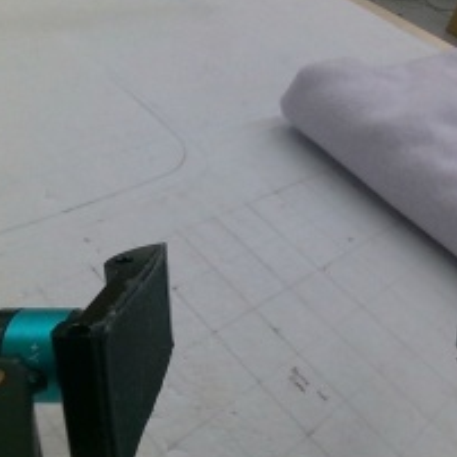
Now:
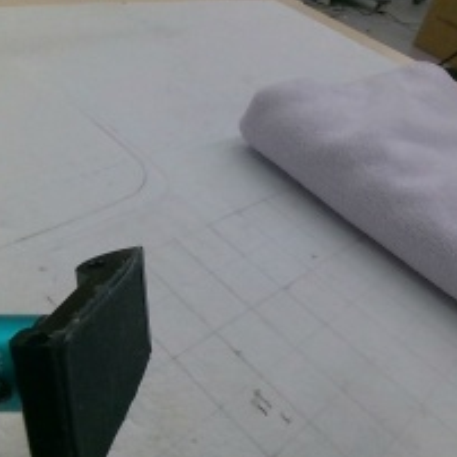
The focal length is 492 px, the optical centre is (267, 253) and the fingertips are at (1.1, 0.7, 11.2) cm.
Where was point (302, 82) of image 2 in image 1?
[346, 61]
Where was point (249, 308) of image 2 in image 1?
[287, 288]
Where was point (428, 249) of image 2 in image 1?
out of view
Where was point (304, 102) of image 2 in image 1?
[349, 81]
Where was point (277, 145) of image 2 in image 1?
[319, 124]
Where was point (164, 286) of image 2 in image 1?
[203, 261]
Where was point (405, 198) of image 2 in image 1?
[451, 180]
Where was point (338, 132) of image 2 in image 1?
[383, 112]
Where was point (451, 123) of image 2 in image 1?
out of view
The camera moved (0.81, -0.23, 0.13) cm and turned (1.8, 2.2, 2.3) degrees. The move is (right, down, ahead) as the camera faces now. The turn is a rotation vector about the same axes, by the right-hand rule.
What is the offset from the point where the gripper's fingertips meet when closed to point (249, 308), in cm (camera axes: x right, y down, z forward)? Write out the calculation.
Match in image 1: (287, 288)
Lens distortion: small
Corrected for the turn = (287, 288) rotated by (-1.8, -2.2, -2.3) degrees = (270, 303)
Parallax in x = 270 - 249 = 21 px
Pixels from centre = 270 - 267 = 3 px
Depth = (focal length * move right - pixels from centre * move ahead) / parallax = (492 * 0.81 - 3 * 0.13) / 21 = (398.52 - 0.39) / 21 = 398.13 / 21 = 19.0 cm
Right of the camera = (x - centre x) * depth / focal length = (249 - 267) * 19.0 / 492 = -0.7 cm
Down from the camera = (y - centre y) * depth / focal length = (308 - 253) * 19.0 / 492 = 2.1 cm
From the fingertips = (right, down, depth) - fingertips = (-0.7, 2.1, 19.0) - (1.1, 0.7, 11.2) = (-1.8, 1.4, 7.8) cm
Is that point where the fingertips would close? no
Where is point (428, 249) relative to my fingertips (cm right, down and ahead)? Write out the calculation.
Match in image 1: out of view, so can't triangulate
Depth by eye ≈ 21.8 cm
Right of the camera = (x - centre x) * depth / focal length = (428 - 267) * 21.8 / 492 = 7.1 cm
Down from the camera = (y - centre y) * depth / focal length = (249 - 253) * 21.8 / 492 = -0.2 cm
From the fingertips = (right, down, depth) - fingertips = (7.1, -0.2, 21.8) - (1.1, 0.7, 11.2) = (6.0, -0.9, 10.6) cm
Is that point where the fingertips would close? no
